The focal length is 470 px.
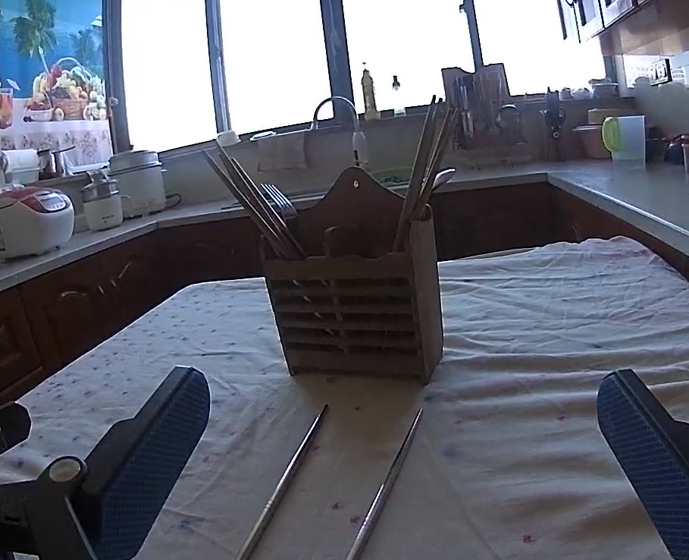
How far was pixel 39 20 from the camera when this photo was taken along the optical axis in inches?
66.23

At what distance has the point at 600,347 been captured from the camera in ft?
1.240

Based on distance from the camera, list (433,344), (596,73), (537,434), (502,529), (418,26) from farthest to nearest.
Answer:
(418,26), (596,73), (433,344), (537,434), (502,529)

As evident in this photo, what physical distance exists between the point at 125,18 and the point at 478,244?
7.871 ft

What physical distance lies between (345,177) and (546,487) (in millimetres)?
322

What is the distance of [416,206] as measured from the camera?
1.282ft

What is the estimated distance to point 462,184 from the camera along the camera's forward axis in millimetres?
1427

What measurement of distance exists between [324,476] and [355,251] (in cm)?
20.2

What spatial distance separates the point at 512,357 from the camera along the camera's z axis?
39.9 centimetres

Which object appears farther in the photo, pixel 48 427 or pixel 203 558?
pixel 48 427

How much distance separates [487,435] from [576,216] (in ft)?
3.096

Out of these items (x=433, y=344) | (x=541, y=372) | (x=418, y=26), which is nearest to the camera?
(x=541, y=372)

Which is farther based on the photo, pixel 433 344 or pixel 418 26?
pixel 418 26

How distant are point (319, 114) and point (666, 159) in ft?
5.119

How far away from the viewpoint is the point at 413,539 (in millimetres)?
227

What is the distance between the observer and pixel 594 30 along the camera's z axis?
1.276 m

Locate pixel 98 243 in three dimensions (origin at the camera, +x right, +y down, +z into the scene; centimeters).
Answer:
(-81.5, -10.2, 139.0)

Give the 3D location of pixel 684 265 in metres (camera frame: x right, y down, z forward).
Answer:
(0.452, -0.010, 0.506)

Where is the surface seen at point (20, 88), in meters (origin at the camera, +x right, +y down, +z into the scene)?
(-1.540, -0.818, 1.644)

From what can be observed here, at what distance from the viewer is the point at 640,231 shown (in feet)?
2.115

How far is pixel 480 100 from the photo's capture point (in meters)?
1.652

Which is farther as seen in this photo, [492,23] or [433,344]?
[492,23]

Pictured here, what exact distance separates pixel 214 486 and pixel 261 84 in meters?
2.263
